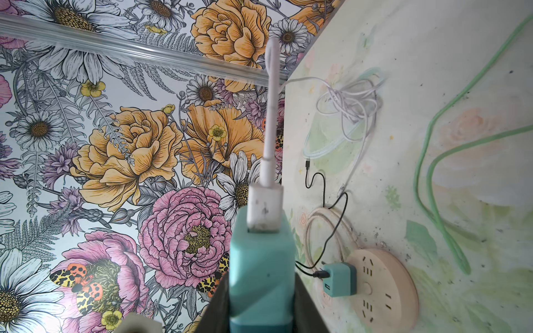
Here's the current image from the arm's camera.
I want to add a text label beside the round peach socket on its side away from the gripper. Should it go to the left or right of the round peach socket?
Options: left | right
right
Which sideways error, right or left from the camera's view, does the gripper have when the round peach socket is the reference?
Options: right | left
left
